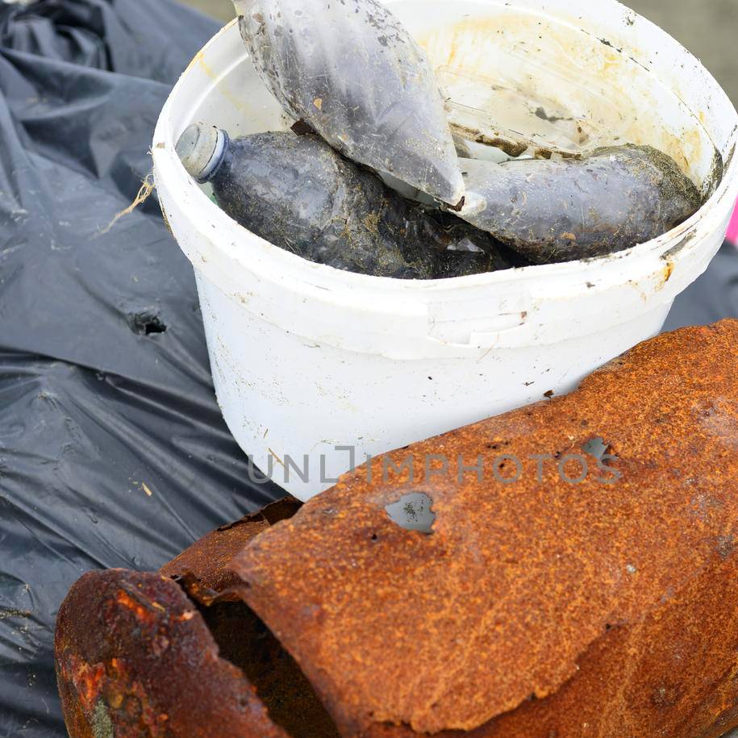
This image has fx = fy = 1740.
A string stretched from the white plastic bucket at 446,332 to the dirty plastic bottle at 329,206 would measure 11.5cm.
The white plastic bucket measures 27.8cm across.
